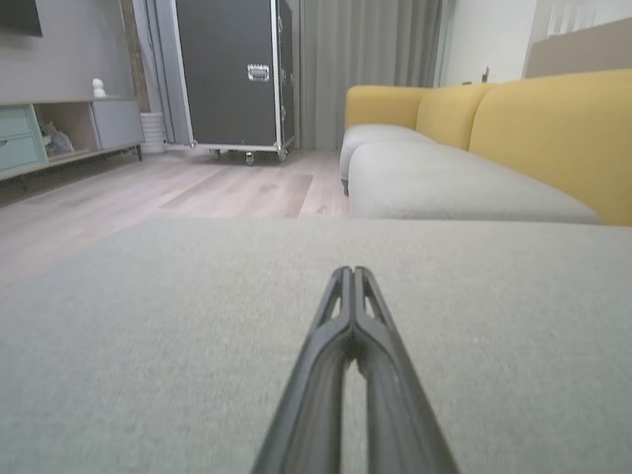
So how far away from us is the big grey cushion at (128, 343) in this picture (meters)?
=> 0.245
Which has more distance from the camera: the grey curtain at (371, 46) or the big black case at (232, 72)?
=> grey curtain
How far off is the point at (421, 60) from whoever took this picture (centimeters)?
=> 331.9
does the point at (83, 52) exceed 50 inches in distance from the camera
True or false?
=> true
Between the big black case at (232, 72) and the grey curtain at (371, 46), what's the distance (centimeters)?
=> 164.3
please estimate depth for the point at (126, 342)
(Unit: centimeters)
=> 24.7
